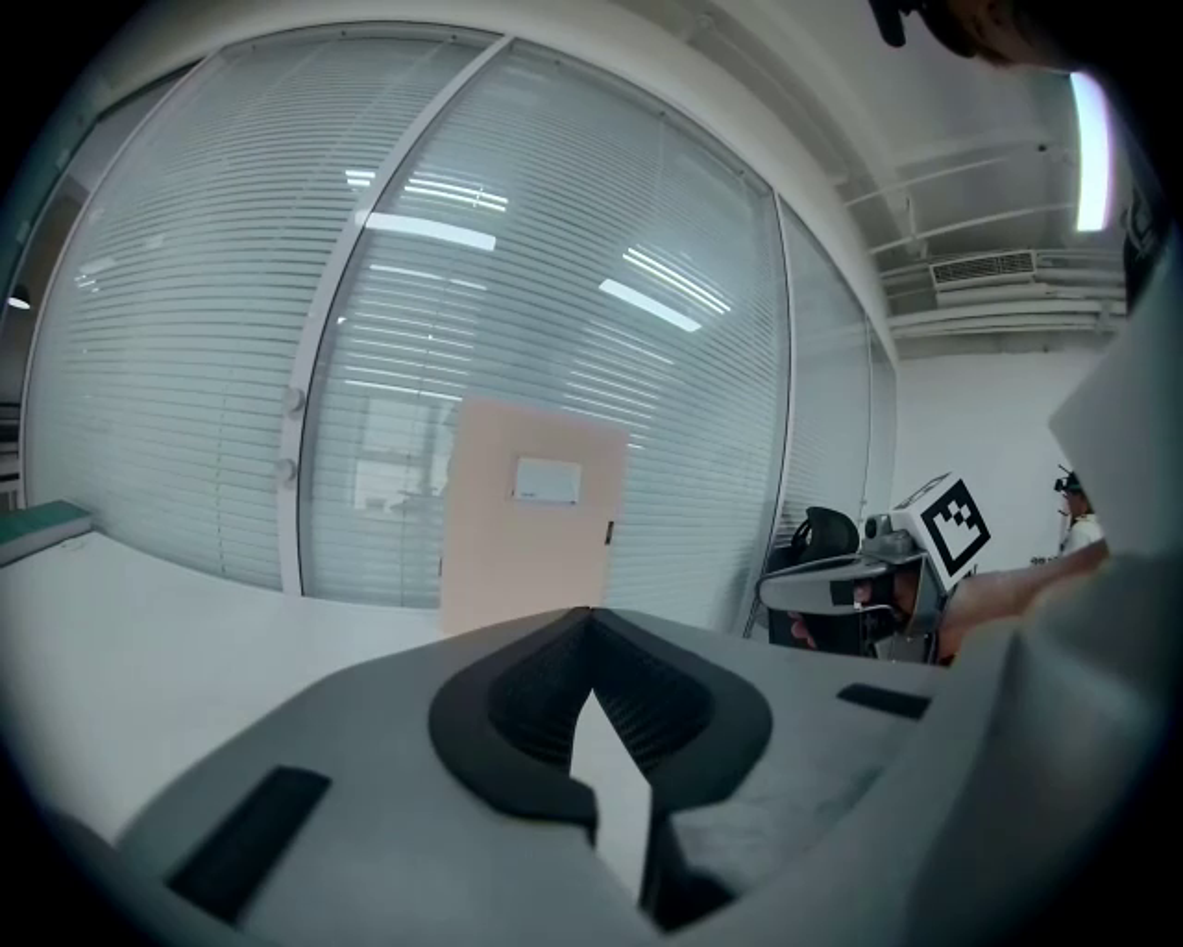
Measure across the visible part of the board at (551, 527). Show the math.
Actual span ≈ 23.7 cm
Edges: (444, 513), (611, 536)
Span in the image = √((611 - 444)² + (536 - 513)²) = 169 px
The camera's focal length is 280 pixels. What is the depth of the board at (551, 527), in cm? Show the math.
Depth = focal length × actual span / span in the image = 280 × 23.7 / 169 = 39.3 cm
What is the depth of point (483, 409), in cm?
33.0
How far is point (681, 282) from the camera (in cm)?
56.1
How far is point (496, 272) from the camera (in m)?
0.400
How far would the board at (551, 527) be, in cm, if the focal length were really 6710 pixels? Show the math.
Depth = focal length × actual span / span in the image = 6710 × 23.7 / 169 = 941.0 cm
